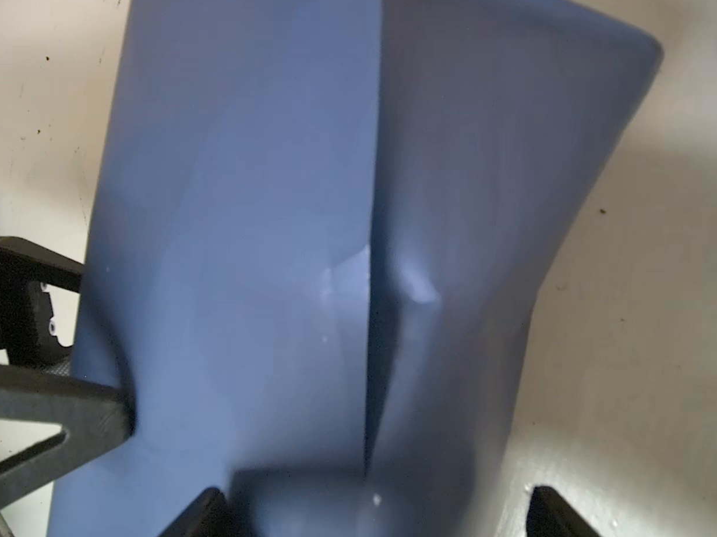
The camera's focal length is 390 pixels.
- Order the spot at x=10, y=40 and the spot at x=636, y=420 by distance to the camera: which is closest?
Options: the spot at x=10, y=40 | the spot at x=636, y=420
- the spot at x=636, y=420
- From this vantage point, how far off is the spot at x=690, y=170?
Options: 10.8 centimetres | 6.4 centimetres
- 10.8 centimetres
- How far is the spot at x=681, y=321 from me, looking through this camera?
Options: 18.3 centimetres | 10.7 centimetres | 6.2 centimetres
- 10.7 centimetres
- Roughly how far is the spot at x=146, y=1 from the spot at x=681, y=321 in the actual scene?
Options: 8.6 centimetres | 17.1 centimetres | 4.3 centimetres | 34.2 centimetres
- 17.1 centimetres
